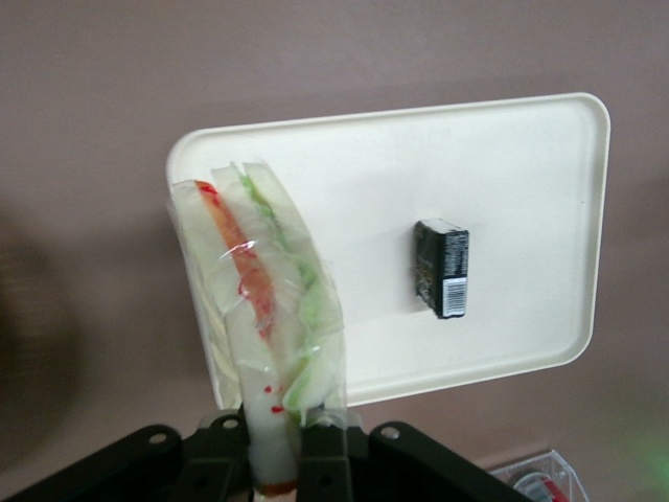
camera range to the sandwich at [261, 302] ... 13.6 cm
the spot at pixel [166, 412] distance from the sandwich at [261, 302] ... 30.7 cm
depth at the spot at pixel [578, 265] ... 40.5 cm
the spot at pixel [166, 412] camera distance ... 37.9 cm
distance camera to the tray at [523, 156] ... 36.3 cm
